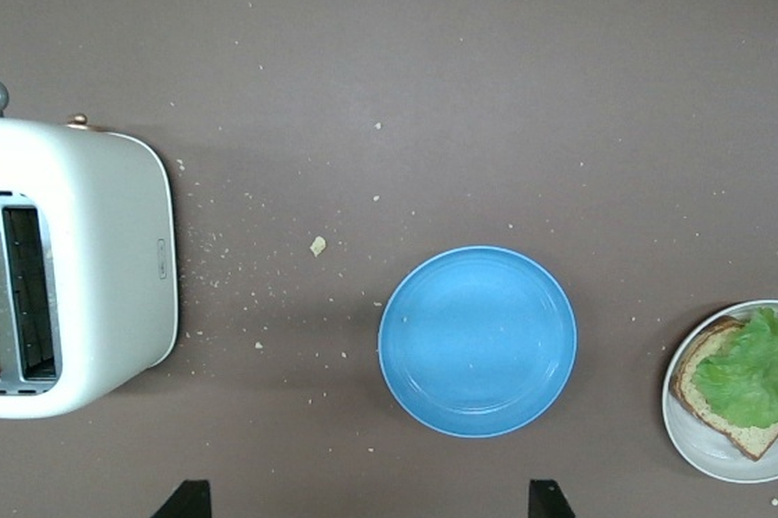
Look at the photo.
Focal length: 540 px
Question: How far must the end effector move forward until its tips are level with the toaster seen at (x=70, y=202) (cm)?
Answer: 22

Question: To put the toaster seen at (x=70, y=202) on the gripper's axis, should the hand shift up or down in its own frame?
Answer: up

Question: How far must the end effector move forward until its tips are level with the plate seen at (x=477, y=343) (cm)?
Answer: 39

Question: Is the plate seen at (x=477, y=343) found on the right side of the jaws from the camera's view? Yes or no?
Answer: yes

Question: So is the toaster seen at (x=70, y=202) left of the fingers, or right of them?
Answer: left

